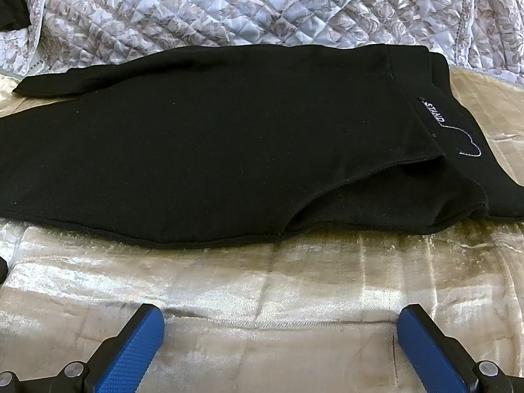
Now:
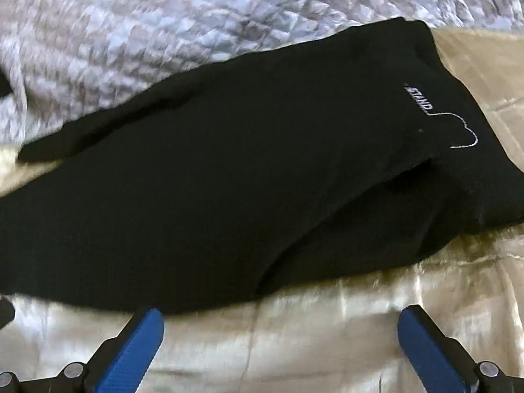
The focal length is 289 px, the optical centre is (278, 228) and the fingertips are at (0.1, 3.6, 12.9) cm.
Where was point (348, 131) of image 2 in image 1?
[370, 122]
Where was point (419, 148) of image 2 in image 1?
[432, 147]
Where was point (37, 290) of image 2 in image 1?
[12, 215]
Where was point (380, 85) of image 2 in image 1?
[398, 94]
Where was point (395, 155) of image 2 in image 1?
[410, 148]
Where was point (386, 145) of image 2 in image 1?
[404, 139]
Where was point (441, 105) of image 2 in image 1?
[452, 121]
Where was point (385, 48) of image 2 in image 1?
[404, 67]
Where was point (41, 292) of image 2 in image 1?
[17, 216]
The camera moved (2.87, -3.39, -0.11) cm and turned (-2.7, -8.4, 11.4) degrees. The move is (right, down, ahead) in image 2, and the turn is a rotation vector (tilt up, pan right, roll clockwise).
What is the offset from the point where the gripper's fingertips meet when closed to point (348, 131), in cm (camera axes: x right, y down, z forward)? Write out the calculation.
Same point in image 1: (370, 122)
Lens distortion: too large to triangulate
Depth ~ 16.5 cm
Right of the camera ~ 4.3 cm
Down from the camera ~ -5.9 cm
From the fingertips = (right, down, depth) - fingertips = (4.3, -5.9, 16.5) - (0.1, 3.6, 12.9) = (4.2, -9.5, 3.6) cm
Would closing now pinch that exact spot? no
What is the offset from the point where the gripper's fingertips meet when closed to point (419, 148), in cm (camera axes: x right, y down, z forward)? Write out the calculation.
Same point in image 1: (432, 147)
Lens distortion: too large to triangulate
Depth ~ 13.9 cm
Right of the camera ~ 7.7 cm
Down from the camera ~ -4.4 cm
From the fingertips = (right, down, depth) - fingertips = (7.7, -4.4, 13.9) - (0.1, 3.6, 12.9) = (7.6, -8.0, 1.0) cm
Would closing now pinch that exact spot? no
